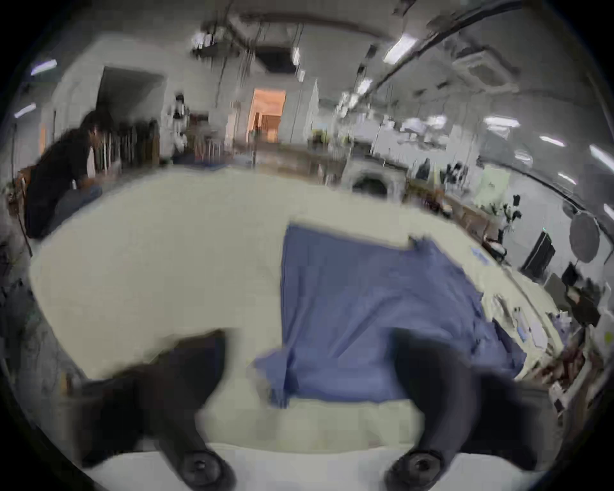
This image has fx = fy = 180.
Input: how about the surface at (x=236, y=307), is it farther than 600 mm from the camera
1. Yes 2. No
Output: 2. No
Input: Need depth of the surface at (x=215, y=299) from the camera.
1. 588 mm 2. 384 mm 3. 251 mm 4. 901 mm
Output: 3. 251 mm
Input: please estimate depth for the surface at (x=186, y=210)
1. 235 mm 2. 793 mm 3. 128 mm 4. 432 mm
Output: 4. 432 mm
Input: Q: distance between the surface at (x=238, y=385) and the surface at (x=215, y=299)?
1. 257 mm 2. 135 mm 3. 70 mm
Output: 2. 135 mm
